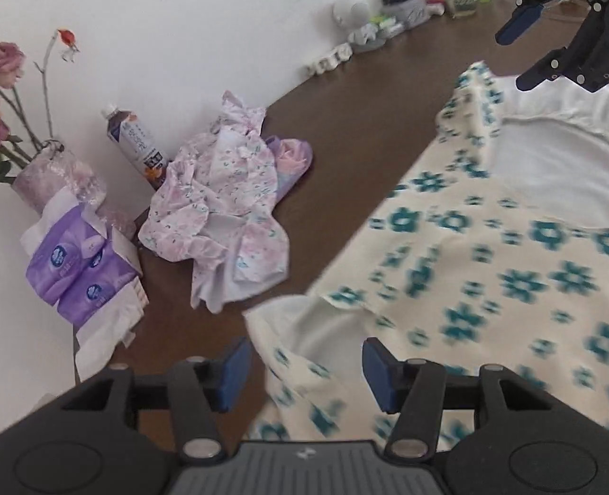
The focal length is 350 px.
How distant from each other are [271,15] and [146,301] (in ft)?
2.053

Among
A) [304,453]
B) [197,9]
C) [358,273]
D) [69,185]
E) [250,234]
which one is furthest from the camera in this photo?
[197,9]

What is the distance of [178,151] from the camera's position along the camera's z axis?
0.669m

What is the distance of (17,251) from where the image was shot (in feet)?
1.800

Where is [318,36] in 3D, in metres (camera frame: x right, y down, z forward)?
(0.032, -0.492, 0.716)

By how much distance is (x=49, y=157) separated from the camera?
45.3cm

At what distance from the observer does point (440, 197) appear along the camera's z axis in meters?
0.323

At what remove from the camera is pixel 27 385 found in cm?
63.3

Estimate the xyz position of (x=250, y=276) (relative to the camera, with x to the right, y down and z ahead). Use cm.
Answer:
(-5.7, 3.0, 36.9)

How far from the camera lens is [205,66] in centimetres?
62.5

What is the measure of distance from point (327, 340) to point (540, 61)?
0.294 m

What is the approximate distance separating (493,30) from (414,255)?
1.996 feet

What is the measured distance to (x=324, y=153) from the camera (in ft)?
1.578

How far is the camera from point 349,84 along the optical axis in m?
0.621

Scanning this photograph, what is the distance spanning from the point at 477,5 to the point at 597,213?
2.595ft

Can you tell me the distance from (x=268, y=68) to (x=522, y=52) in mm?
515

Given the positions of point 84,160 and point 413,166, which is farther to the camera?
point 84,160

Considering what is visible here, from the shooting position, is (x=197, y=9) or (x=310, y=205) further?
(x=197, y=9)

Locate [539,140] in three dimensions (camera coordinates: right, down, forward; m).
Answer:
(0.256, -0.121, 0.310)

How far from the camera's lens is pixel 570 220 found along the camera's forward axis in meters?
0.239

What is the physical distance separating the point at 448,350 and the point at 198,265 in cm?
29.7

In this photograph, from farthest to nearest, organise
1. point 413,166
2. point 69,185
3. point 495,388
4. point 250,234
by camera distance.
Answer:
point 69,185, point 250,234, point 413,166, point 495,388

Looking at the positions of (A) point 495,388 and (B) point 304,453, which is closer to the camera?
(B) point 304,453
